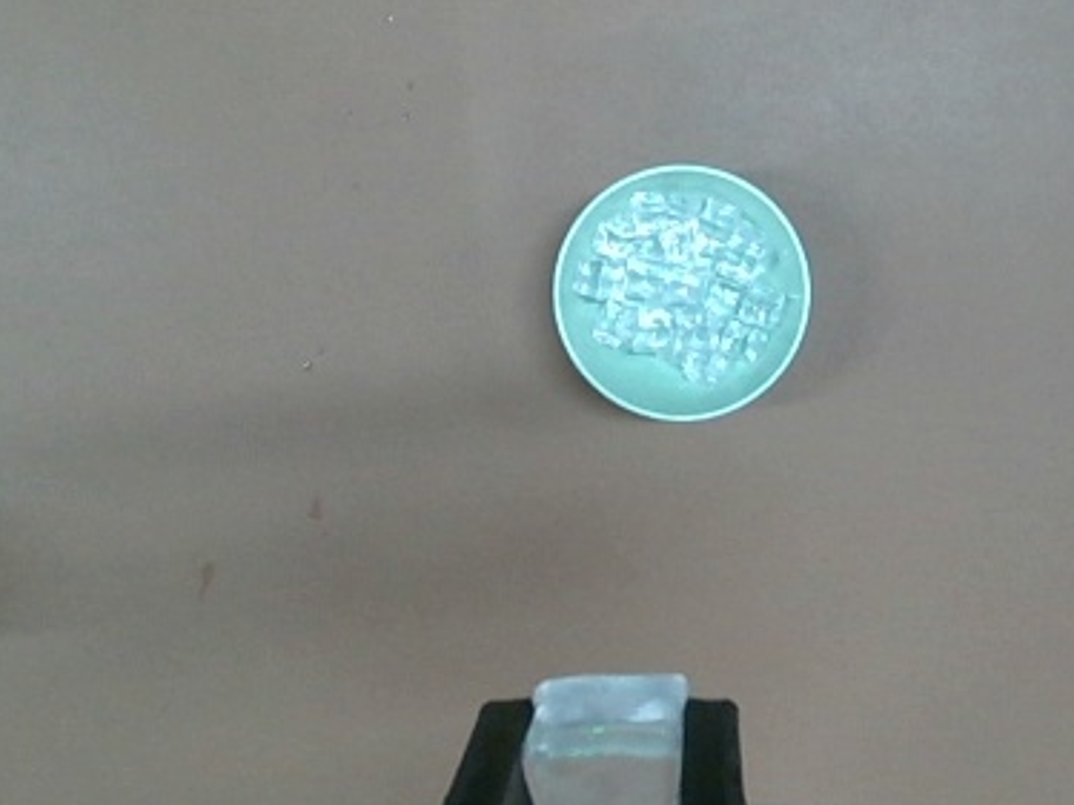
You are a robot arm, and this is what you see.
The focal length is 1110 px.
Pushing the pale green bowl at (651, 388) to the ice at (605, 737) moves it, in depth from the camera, closer
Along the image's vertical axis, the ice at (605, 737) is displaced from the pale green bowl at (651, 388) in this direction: down.
